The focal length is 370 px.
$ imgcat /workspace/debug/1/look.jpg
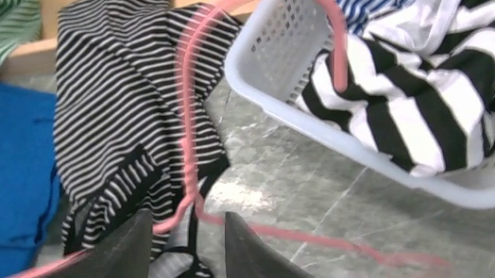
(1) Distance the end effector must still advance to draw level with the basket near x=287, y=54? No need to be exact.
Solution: Around 29 centimeters.
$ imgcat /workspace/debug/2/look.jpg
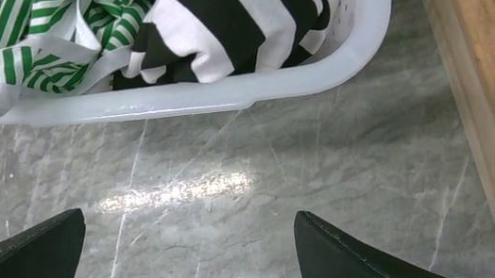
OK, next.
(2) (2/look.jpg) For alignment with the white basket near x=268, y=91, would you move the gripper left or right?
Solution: Right.
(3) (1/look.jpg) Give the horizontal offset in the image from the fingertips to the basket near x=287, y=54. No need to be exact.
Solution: Right by 10 centimeters.
